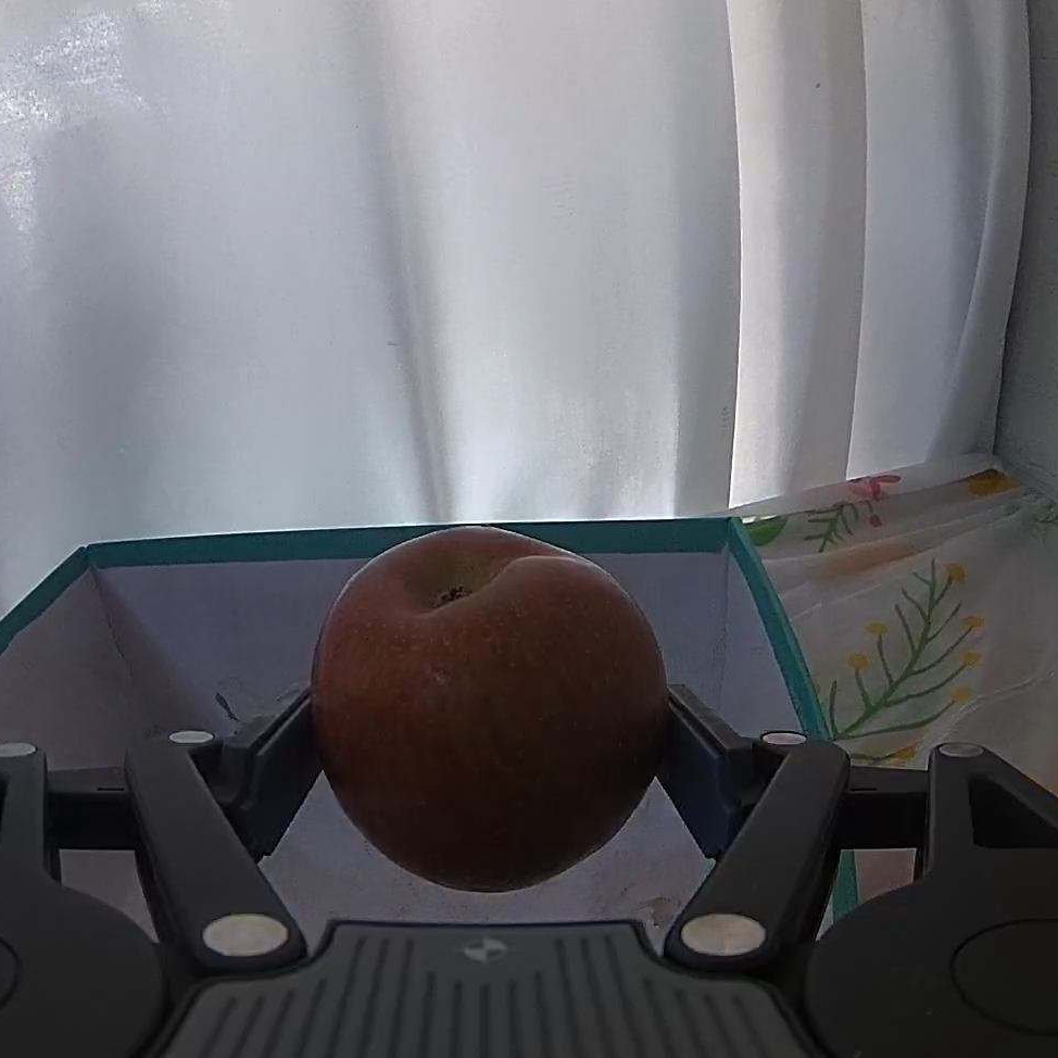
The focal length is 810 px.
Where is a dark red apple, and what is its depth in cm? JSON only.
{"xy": [487, 707], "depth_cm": 10.2}
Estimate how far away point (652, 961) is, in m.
0.053
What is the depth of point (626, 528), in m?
0.302
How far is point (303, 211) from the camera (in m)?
0.363
